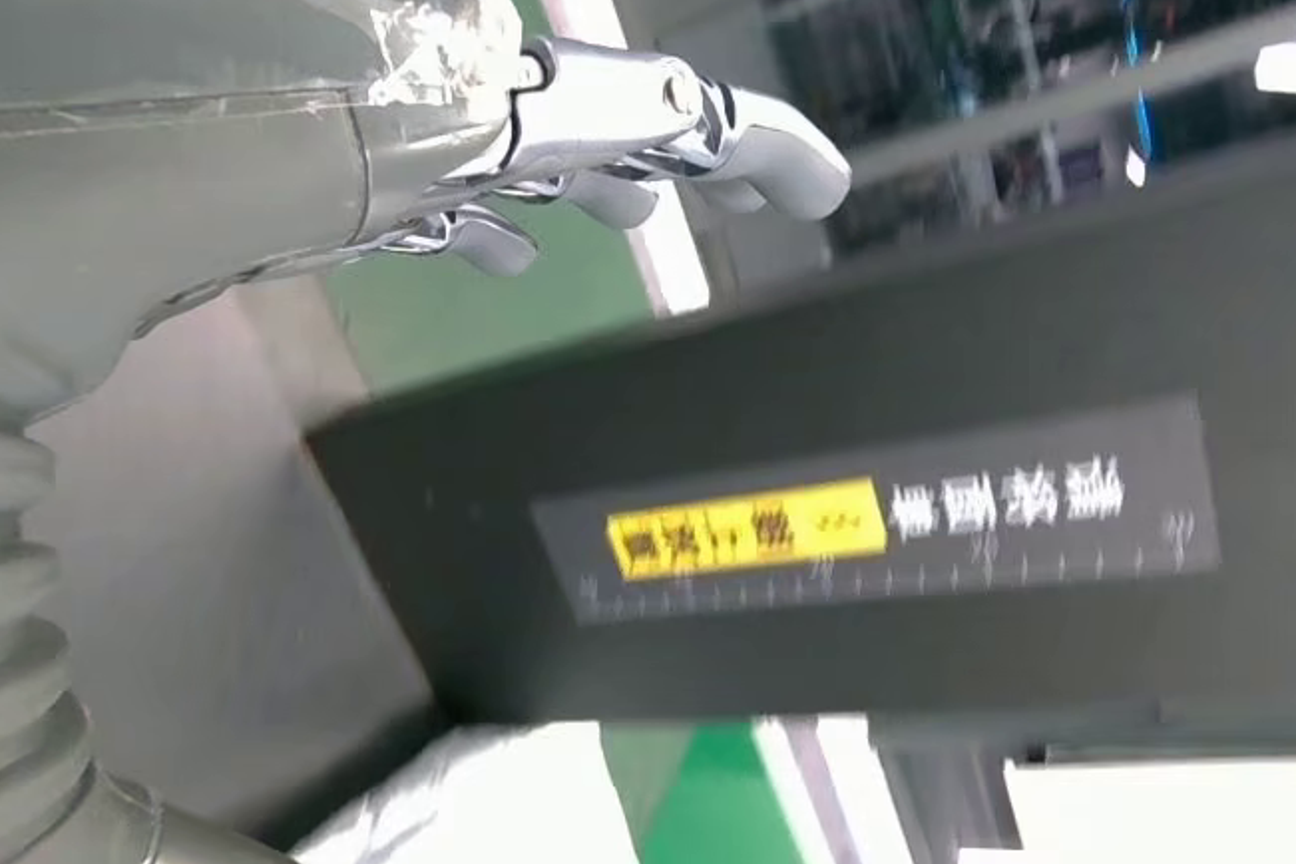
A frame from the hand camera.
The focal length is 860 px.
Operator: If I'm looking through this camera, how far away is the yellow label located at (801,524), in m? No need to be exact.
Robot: The yellow label located at (801,524) sits about 0.27 m away.
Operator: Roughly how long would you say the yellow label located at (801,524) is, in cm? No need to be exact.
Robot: close to 9 cm
